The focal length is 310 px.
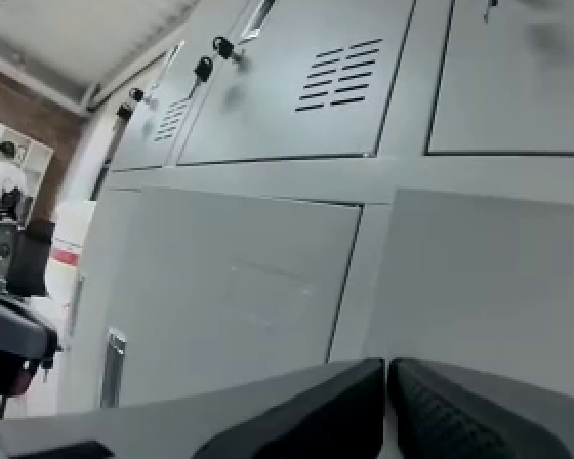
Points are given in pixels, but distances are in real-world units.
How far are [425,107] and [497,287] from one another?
109mm

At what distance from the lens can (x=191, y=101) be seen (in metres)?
0.398

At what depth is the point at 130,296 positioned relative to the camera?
0.349 metres

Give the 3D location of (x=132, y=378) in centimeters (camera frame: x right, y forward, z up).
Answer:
(-16.2, 30.6, -14.7)

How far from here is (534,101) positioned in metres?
0.112

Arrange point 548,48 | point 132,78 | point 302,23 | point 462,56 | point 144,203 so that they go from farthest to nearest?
1. point 132,78
2. point 144,203
3. point 302,23
4. point 462,56
5. point 548,48

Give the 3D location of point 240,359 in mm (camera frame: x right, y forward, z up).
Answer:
(-32, 203, -84)

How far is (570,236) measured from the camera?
3.55 inches

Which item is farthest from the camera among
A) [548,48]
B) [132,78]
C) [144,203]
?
[132,78]

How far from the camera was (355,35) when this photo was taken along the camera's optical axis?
0.722ft

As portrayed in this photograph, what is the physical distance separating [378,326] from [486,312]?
53 mm

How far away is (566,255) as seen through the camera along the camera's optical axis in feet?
0.296

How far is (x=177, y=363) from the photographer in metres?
0.253

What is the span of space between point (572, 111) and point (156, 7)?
116.34 inches

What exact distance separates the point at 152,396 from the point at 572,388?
12.24 inches

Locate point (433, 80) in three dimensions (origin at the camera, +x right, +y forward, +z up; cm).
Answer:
(8.3, 15.7, 9.0)

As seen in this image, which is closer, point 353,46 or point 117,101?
point 353,46

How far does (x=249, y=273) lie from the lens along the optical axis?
0.716 feet

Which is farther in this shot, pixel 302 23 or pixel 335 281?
pixel 302 23

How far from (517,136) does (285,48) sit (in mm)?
244

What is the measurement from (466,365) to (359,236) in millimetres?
84

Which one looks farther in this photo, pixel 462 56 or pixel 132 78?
pixel 132 78

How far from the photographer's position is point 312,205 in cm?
19.4
